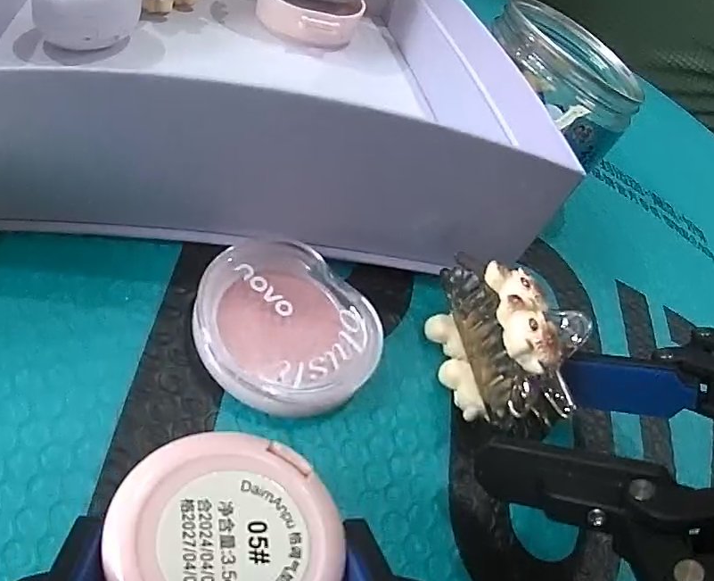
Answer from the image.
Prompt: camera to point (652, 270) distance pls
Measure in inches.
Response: It's roughly 11.2 in from the lens.

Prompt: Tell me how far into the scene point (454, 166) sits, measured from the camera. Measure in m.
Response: I'd say 0.157 m.

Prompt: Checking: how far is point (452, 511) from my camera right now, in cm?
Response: Close to 15.2 cm.

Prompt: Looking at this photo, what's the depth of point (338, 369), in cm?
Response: 15.3 cm from the camera.

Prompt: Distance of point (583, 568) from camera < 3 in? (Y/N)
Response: N.

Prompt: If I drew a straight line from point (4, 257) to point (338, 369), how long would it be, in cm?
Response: Around 10.9 cm.

